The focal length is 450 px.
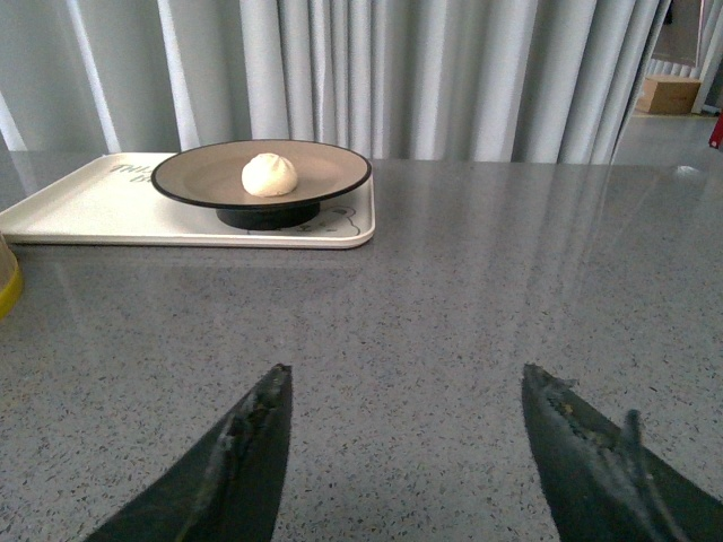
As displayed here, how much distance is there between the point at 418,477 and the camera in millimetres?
221

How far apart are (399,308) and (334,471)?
5.95 inches

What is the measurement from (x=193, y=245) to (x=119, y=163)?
320mm

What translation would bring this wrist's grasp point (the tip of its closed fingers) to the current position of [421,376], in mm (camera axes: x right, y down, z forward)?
(30, 40, 183)

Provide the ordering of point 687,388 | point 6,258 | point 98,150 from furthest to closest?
1. point 98,150
2. point 6,258
3. point 687,388

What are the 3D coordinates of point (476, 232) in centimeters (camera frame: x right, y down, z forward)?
(12.1, -4.7, 47.6)

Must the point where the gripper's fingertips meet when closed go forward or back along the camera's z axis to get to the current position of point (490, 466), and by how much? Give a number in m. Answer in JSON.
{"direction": "forward", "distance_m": 0.126}

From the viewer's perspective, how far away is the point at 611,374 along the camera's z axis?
11.33 inches

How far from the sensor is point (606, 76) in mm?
628

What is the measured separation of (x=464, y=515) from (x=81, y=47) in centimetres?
74.7

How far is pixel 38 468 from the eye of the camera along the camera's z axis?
222 mm

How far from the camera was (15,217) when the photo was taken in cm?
47.1

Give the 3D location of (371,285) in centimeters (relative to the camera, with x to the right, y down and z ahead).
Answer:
(0.7, 0.7, 37.8)

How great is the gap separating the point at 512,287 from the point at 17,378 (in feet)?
1.179

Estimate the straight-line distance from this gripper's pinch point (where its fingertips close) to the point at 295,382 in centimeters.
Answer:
18.7

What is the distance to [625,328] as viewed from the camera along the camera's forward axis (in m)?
0.332

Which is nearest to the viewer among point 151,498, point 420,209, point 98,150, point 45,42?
point 151,498

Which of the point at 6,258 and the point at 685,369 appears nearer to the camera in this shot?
the point at 685,369

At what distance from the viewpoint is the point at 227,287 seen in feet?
1.216

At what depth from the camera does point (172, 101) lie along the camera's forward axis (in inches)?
27.21

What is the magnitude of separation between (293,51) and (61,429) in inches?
21.34

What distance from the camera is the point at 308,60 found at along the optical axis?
623 millimetres

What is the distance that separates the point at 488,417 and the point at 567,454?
18.1 cm

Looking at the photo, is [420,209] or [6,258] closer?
[6,258]

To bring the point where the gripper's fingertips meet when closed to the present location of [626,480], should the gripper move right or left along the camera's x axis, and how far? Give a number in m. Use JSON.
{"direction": "right", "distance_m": 0.033}

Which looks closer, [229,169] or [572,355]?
[572,355]

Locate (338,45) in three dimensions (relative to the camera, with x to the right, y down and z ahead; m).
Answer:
(-0.033, -0.316, 0.611)
